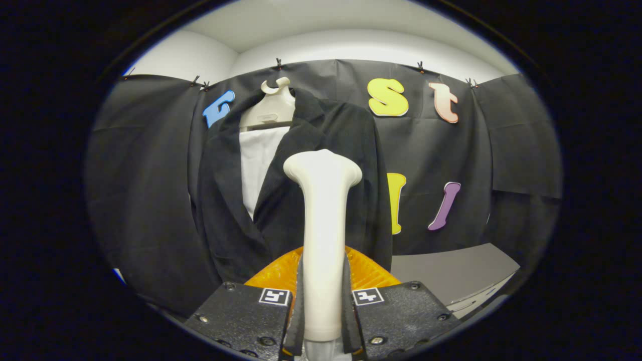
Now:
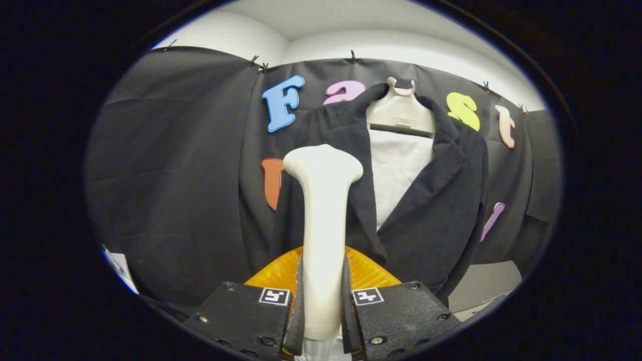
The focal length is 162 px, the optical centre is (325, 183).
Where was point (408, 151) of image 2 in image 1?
[268, 142]
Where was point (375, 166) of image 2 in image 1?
[245, 162]
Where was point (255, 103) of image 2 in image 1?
[197, 121]
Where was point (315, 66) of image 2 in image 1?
[245, 79]
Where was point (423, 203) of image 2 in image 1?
[278, 187]
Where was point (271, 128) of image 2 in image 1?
hidden
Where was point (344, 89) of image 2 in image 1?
hidden
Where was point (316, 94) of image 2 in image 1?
hidden
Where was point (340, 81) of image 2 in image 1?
hidden
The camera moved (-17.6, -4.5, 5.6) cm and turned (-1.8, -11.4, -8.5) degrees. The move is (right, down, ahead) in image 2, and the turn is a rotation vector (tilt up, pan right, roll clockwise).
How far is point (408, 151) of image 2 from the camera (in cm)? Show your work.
Match in image 1: (268, 142)
Lens distortion: too large to triangulate
Estimated depth ~ 24.1 cm
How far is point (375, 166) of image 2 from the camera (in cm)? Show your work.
Match in image 1: (245, 162)
Lens distortion: too large to triangulate
Estimated depth ~ 25.8 cm
